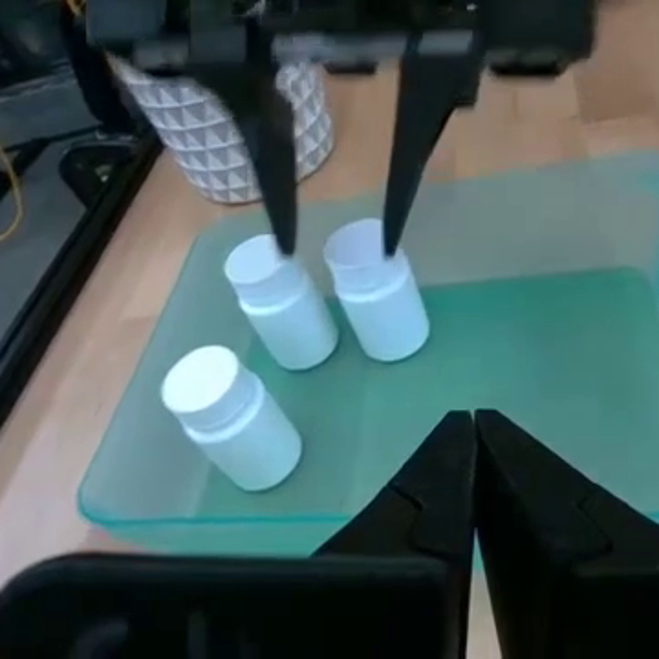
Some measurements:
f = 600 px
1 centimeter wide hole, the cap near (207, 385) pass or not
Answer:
No
